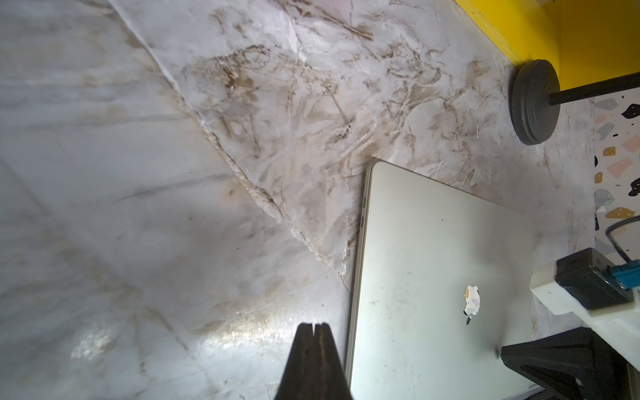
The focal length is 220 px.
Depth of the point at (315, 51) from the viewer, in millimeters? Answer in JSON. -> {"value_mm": 172}
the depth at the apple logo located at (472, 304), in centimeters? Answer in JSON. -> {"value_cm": 24.3}
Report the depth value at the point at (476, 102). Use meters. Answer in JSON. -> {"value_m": 0.278}
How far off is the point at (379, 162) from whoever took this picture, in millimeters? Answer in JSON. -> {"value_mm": 191}
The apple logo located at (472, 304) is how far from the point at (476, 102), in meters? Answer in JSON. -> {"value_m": 0.225}
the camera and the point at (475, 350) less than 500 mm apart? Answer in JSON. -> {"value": true}
